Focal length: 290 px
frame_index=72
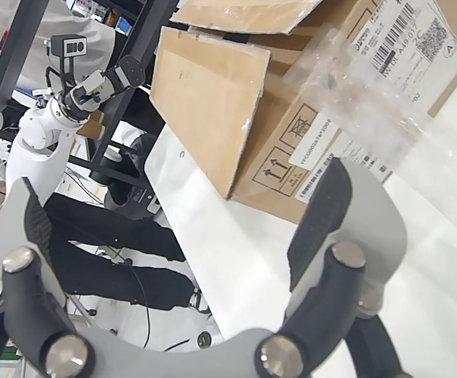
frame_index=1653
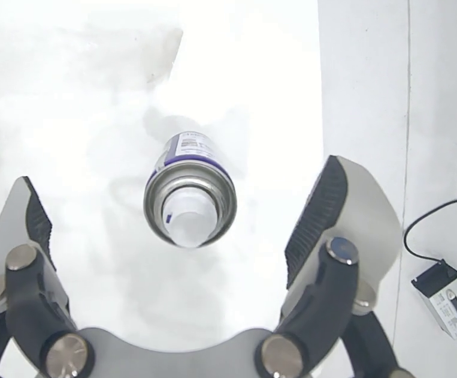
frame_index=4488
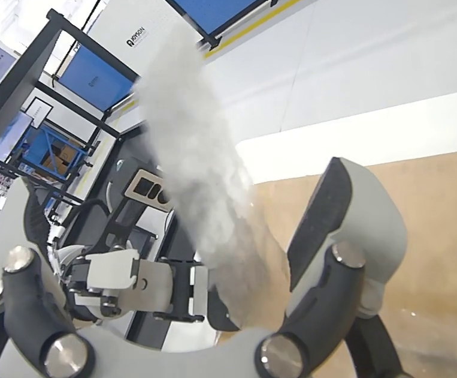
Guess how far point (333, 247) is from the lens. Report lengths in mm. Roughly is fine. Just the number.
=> 78
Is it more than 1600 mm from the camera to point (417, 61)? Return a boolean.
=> false
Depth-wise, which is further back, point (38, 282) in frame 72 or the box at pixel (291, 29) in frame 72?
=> box at pixel (291, 29) in frame 72
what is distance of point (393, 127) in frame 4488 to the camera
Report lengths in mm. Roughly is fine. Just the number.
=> 413
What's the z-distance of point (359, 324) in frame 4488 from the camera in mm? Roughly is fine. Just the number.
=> 87
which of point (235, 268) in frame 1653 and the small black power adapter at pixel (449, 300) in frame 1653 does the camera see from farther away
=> small black power adapter at pixel (449, 300) in frame 1653
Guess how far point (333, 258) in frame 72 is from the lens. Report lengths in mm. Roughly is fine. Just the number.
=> 76
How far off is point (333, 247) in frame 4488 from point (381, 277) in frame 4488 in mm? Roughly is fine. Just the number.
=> 19
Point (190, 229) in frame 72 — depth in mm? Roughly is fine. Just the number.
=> 561
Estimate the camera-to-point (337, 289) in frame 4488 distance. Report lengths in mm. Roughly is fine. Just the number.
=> 72
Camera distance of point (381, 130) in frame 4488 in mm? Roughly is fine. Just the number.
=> 424
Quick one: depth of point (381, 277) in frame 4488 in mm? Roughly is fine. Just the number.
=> 86
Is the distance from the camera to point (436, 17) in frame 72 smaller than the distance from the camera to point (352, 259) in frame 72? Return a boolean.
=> false
